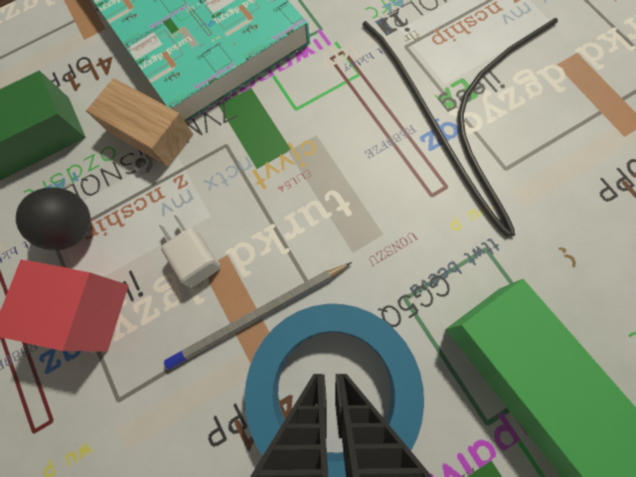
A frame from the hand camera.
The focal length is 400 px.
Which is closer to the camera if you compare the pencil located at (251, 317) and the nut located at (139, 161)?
pencil
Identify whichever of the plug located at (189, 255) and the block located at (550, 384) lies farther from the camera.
plug
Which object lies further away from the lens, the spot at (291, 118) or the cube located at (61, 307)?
spot at (291, 118)
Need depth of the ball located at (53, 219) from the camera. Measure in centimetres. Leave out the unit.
27.6
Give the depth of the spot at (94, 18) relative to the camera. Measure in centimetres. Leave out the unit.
37.5
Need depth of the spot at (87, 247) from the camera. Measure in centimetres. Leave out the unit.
31.3
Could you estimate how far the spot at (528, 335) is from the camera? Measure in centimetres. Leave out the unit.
23.7
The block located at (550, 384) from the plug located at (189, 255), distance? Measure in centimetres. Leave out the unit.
23.7
